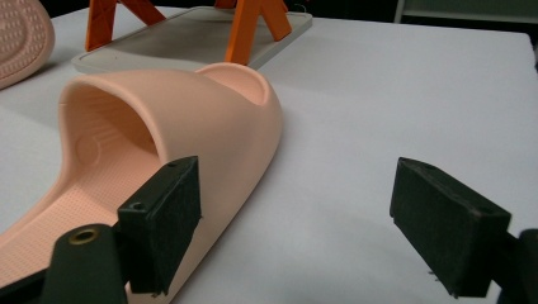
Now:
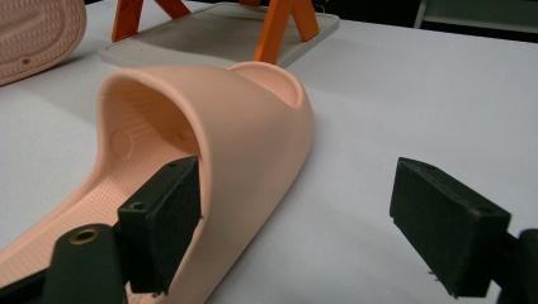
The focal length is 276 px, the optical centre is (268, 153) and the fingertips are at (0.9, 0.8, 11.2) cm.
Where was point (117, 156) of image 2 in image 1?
[84, 163]
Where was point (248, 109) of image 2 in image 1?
[207, 109]
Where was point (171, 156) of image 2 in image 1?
[143, 160]
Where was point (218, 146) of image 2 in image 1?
[176, 147]
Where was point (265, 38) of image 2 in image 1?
[235, 39]
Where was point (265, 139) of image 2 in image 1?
[228, 138]
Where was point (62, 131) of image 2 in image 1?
[35, 142]
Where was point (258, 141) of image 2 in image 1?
[220, 139]
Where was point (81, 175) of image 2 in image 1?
[49, 183]
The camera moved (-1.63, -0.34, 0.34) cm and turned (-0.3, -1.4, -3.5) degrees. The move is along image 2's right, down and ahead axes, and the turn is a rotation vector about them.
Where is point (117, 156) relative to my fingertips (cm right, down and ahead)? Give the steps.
Same point in image 1: (84, 163)
Lens distortion: small
With the camera's turn undone = (84, 163) rotated by (0.3, 1.4, 3.5) degrees = (93, 151)
Shift in x = 93 - 117 = -24 px
Pixels from centre = 93 - 268 = -175 px
Depth = (focal length × move right - pixels from centre × move ahead) / shift = (276 × (-1.63) - (-175) × 0.34) / (-24) = (-449.88 - (-59.5)) / (-24) = -390.38 / (-24) = 16.3 cm
Right of the camera = (x - centre x) × depth / focal length = (117 - 268) × 16.3 / 276 = -8.9 cm
Down from the camera = (y - centre y) × depth / focal length = (156 - 153) × 16.3 / 276 = 0.2 cm
Offset = (right, down, depth) - fingertips = (-8.9, 0.2, 16.3) - (0.9, 0.8, 11.2) = (-9.8, -0.6, 5.1) cm
Between the fingers? no
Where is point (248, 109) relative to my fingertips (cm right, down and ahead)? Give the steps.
Same point in image 1: (207, 109)
Lens distortion: small
With the camera's turn undone = (207, 109) rotated by (0.3, 1.4, 3.5) degrees = (217, 104)
Shift in x = 217 - 248 = -31 px
Pixels from centre = 217 - 268 = -51 px
Depth = (focal length × move right - pixels from centre × move ahead) / shift = (276 × (-1.63) - (-51) × 0.34) / (-31) = (-449.88 - (-17.34)) / (-31) = -432.54 / (-31) = 14.0 cm
Right of the camera = (x - centre x) × depth / focal length = (248 - 268) × 14.0 / 276 = -1.0 cm
Down from the camera = (y - centre y) × depth / focal length = (109 - 153) × 14.0 / 276 = -2.2 cm
Offset = (right, down, depth) - fingertips = (-1.0, -2.2, 14.0) - (0.9, 0.8, 11.2) = (-1.9, -3.0, 2.8) cm
Between the fingers? no
